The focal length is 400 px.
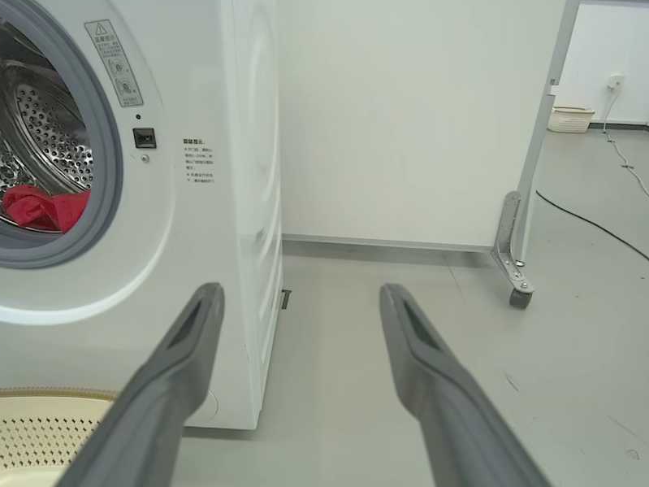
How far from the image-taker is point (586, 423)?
2.184 ft

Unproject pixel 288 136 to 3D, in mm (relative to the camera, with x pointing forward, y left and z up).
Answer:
(943, 85, 248)

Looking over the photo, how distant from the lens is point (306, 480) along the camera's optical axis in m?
0.54

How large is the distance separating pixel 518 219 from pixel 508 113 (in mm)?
265

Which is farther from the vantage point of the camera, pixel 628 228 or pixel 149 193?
pixel 628 228

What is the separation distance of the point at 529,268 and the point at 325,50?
2.533ft

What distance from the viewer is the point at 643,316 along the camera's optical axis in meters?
0.95

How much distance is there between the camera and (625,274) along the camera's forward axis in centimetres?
113.2

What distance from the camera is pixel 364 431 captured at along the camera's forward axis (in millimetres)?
620

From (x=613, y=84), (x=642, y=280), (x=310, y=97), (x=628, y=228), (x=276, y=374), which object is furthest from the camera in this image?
(x=613, y=84)

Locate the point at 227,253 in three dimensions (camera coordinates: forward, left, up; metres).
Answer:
(0.430, 0.106, -0.011)

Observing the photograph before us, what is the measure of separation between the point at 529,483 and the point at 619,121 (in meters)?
3.64

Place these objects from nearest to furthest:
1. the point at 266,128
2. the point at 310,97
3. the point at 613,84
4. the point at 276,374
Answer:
the point at 266,128 → the point at 276,374 → the point at 310,97 → the point at 613,84

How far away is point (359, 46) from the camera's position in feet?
2.80

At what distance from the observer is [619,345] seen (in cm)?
85.4

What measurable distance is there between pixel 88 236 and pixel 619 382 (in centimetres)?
90.5

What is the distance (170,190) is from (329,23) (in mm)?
602

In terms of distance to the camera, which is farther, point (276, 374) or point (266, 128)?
point (276, 374)

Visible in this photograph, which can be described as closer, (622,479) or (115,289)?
(115,289)

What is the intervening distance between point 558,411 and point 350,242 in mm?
587

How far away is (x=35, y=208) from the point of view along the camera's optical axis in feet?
1.62

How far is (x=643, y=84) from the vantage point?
2.84 m

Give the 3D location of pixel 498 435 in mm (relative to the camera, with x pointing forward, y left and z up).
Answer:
(67, -28, -32)
